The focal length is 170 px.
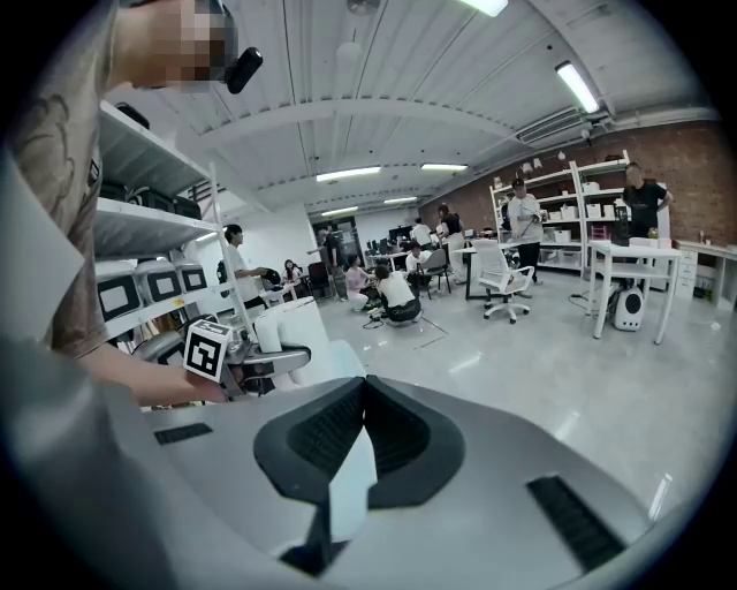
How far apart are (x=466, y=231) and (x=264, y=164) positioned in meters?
5.434

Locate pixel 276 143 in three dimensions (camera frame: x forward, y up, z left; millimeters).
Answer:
(1905, 2184, 1372)

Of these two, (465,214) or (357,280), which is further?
(465,214)

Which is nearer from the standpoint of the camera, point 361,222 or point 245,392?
point 245,392

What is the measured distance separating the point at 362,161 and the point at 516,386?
4241 millimetres

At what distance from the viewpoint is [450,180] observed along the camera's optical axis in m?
4.569

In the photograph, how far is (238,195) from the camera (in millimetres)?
2604

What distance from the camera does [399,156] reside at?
123.64 inches

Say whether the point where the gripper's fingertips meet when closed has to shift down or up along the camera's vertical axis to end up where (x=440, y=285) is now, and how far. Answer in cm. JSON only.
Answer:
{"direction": "up", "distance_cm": 19.6}

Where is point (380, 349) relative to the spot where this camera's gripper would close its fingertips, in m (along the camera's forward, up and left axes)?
(1.650, -0.541, -0.110)

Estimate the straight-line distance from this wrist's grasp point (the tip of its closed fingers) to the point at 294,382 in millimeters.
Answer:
264

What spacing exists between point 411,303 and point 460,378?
108.2 cm

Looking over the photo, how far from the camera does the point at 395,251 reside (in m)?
4.569

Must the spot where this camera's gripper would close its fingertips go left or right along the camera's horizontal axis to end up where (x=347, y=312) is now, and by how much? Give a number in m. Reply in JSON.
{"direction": "left", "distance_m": 0.406}

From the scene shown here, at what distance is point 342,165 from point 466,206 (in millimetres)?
3747

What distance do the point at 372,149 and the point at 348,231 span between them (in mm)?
2408

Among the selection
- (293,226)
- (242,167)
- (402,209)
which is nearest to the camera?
(242,167)

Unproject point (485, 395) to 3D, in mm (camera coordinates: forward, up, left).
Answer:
(918, -673, -747)

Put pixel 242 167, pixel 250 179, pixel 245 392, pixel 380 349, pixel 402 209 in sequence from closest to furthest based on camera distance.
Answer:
pixel 245 392
pixel 380 349
pixel 242 167
pixel 250 179
pixel 402 209

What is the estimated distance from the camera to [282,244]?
4221 millimetres

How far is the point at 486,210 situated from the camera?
4013 millimetres

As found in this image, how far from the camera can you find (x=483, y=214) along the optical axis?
4.165 meters

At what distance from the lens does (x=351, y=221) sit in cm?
486.0

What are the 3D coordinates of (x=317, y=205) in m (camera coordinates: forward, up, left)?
(4.664, 2.531, 1.557)

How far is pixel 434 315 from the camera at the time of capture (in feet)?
7.279

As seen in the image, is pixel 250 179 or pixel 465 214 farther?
pixel 465 214

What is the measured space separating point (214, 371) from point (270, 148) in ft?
10.380
